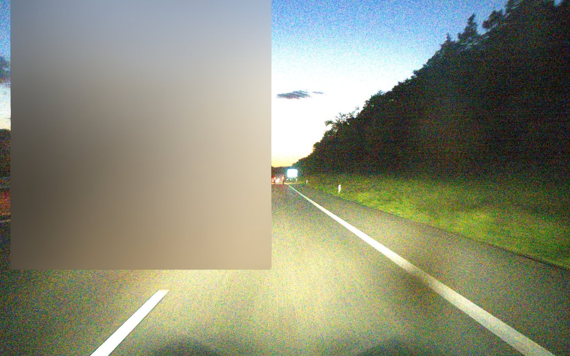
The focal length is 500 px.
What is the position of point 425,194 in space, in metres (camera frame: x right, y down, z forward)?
(8.44, 0.96, 30.34)

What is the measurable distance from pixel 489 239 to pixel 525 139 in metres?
11.4

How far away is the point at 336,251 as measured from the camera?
35.4 feet

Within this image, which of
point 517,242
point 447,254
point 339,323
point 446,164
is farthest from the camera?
point 446,164

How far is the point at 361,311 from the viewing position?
5854 mm

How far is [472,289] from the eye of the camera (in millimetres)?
7321

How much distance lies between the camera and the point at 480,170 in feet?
90.5

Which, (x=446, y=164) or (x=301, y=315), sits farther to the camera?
(x=446, y=164)

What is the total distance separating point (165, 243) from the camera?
11607mm

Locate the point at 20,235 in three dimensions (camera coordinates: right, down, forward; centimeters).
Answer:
(-664, 138, 1269)

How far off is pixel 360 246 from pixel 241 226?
16.9ft

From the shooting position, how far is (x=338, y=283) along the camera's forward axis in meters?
7.49

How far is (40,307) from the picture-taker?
230 inches

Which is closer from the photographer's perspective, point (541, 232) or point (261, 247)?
point (261, 247)

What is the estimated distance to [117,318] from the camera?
5491 millimetres

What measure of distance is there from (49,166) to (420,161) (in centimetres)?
5939

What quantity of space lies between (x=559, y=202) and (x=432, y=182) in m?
16.6

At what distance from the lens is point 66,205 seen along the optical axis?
2358 cm

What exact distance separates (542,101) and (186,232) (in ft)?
74.7

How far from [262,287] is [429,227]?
10.9m

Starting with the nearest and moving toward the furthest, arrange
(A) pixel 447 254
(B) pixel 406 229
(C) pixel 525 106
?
1. (A) pixel 447 254
2. (B) pixel 406 229
3. (C) pixel 525 106

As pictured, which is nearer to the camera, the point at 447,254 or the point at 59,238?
the point at 447,254

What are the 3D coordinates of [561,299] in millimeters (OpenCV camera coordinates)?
(3762, 1575, 6866)
